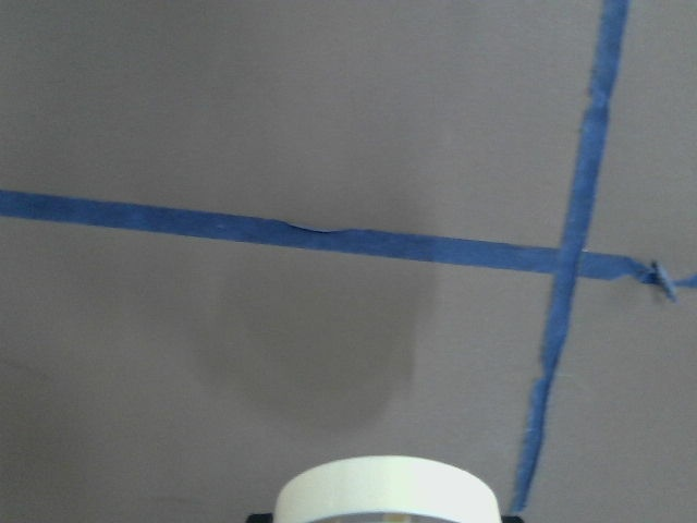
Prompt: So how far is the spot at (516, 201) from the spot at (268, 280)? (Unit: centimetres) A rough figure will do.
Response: 10 centimetres

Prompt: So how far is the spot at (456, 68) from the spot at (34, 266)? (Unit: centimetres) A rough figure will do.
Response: 18 centimetres

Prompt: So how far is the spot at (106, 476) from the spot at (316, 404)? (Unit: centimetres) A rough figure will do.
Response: 9 centimetres

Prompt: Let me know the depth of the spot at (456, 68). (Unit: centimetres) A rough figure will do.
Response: 19 centimetres

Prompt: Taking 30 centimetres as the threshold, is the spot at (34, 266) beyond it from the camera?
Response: No

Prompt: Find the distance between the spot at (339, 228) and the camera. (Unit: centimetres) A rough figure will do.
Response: 20 centimetres

